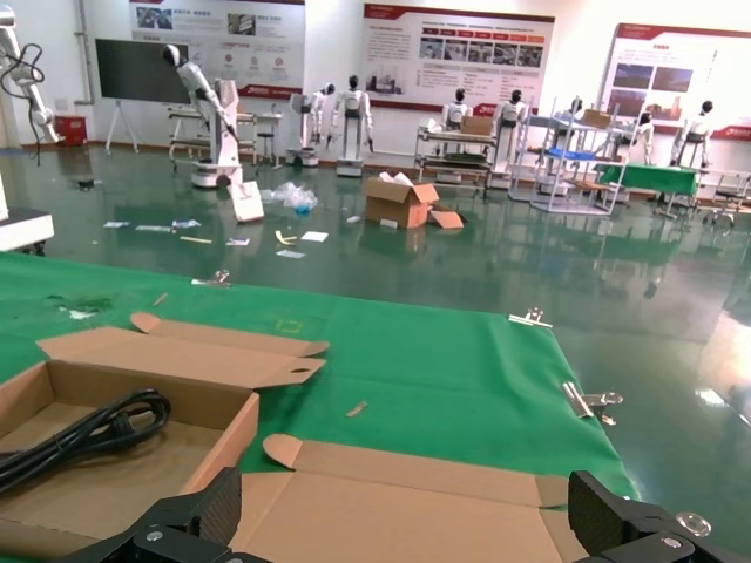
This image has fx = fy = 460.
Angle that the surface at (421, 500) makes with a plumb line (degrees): 88
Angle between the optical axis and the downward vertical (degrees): 70
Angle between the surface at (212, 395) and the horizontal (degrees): 81
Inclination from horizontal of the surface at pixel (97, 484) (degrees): 1
